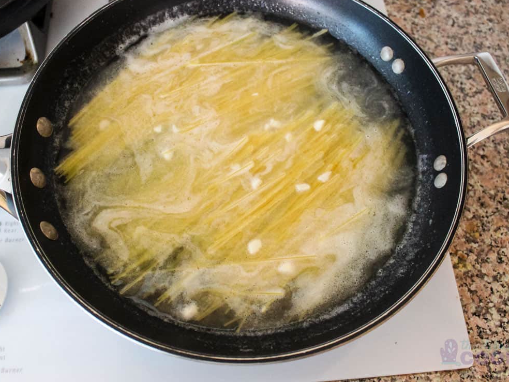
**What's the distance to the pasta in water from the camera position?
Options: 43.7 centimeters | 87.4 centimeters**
43.7 centimeters

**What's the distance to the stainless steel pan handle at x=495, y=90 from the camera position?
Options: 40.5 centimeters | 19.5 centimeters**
40.5 centimeters

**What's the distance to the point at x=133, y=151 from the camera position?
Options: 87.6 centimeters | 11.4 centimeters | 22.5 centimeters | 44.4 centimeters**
44.4 centimeters

